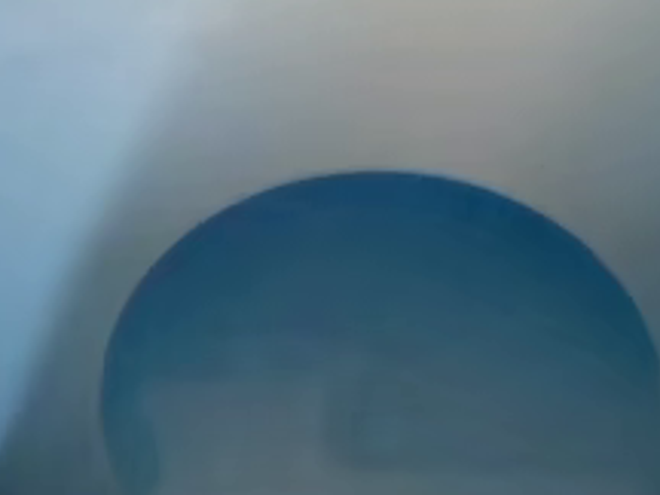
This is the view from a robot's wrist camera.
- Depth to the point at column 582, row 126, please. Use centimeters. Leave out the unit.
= 6.5
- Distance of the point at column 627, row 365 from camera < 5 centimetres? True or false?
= False.
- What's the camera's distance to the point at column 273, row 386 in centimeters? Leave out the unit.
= 7.5
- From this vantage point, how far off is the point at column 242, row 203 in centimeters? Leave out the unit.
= 6.9
